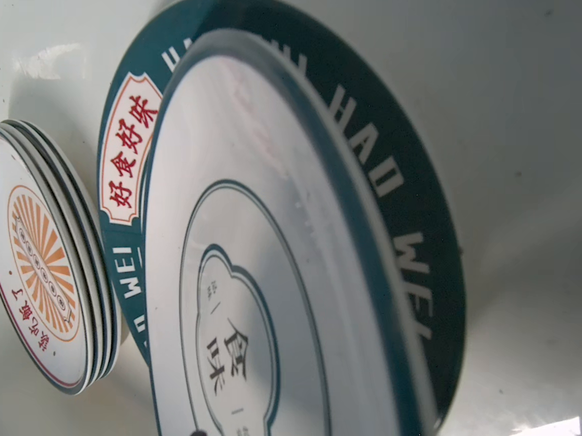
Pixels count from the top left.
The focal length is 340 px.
[request] Pixel (113, 255) and pixel (484, 384): which one is nearer to the camera?
[reply] pixel (484, 384)
[request] Find the distance between pixel (484, 384) and pixel (442, 137).
[reply] approximately 6.7 centimeters
[request] Estimate, in the real 3D scene, the distance from pixel (476, 326) to pixel (201, 229).
[reply] approximately 9.7 centimeters
[request] Pick the farther one: pixel (442, 137) or pixel (143, 4).
[reply] pixel (143, 4)
[request] Tell me the distance between pixel (134, 161) and pixel (113, 255).
[reply] approximately 5.5 centimeters
